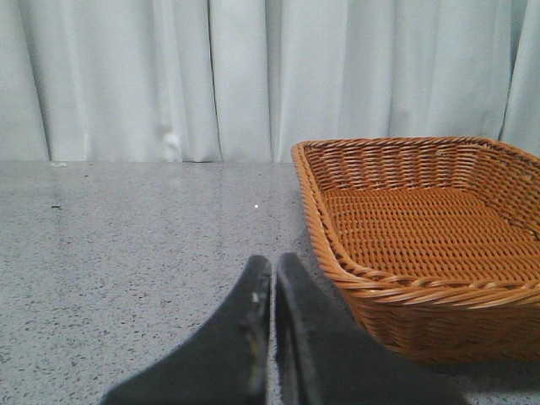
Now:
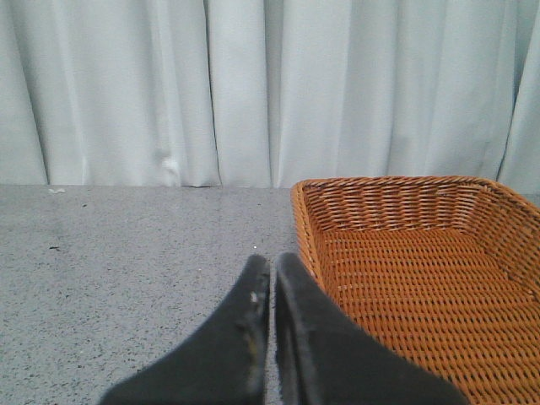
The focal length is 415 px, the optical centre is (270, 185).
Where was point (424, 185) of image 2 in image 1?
[424, 145]
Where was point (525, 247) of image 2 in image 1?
[525, 193]
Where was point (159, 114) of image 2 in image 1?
[160, 88]
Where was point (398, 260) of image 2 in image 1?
[399, 211]
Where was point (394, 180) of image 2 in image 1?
[394, 141]
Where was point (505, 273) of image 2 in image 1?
[506, 220]
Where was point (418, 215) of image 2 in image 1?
[418, 175]
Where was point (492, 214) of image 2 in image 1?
[492, 170]
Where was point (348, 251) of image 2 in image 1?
[349, 205]
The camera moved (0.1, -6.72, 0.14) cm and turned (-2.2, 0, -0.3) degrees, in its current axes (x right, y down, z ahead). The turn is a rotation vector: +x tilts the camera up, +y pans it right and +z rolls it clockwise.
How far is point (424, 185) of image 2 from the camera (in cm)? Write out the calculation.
In image 1: (424, 145)
Lens distortion: small
Without the rotation = (424, 145) rotated by (2.2, 0, 0.3) degrees = (425, 130)
Disparity in y = 130 - 185 = -55 px
Pixels from centre = 130 - 185 = -55 px
Depth = (focal length * move down - pixels from centre * move ahead) / disparity = (415 * (-6.72) - (-55) * 0.14) / (-55) = (-2788.8 - (-7.7)) / (-55) = -2781.1 / (-55) = 50.6 cm
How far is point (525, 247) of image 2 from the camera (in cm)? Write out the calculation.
In image 1: (525, 193)
Lens distortion: small
Without the rotation = (525, 193) rotated by (2.2, 0, 0.3) degrees = (525, 178)
Disparity in y = 178 - 247 = -69 px
Pixels from centre = 178 - 185 = -7 px
Depth = (focal length * move down - pixels from centre * move ahead) / disparity = (415 * (-6.72) - (-7) * 0.14) / (-69) = (-2788.8 - (-0.98)) / (-69) = -2787.82 / (-69) = 40.4 cm
